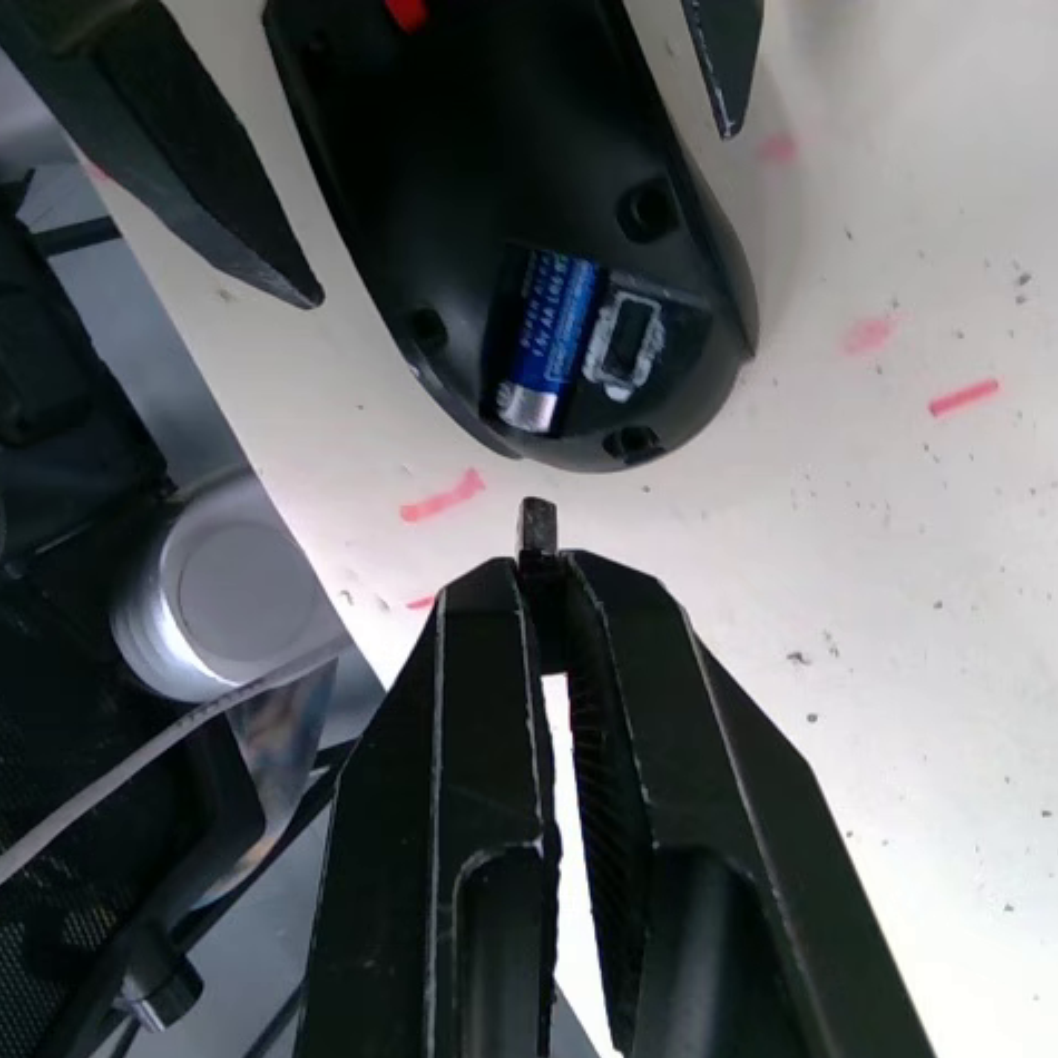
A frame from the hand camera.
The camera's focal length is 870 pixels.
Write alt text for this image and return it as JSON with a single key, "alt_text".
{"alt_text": "A black computer mouse lying upside down on a white table with a blue battery showing, in front of black gripper jaws"}
width of the battery at [540, 341]?
0.010m
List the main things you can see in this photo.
Upturned black mouse, blue AA battery, black gripper jaws, white table with red marks, silvery cylinder, cables
What's the straight distance from the object at [535, 526] over to the battery at [540, 341]?
0.053m
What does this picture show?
Black gripper jaws point toward an upside-down black computer mouse with its battery compartment open, on a white table with red marks.
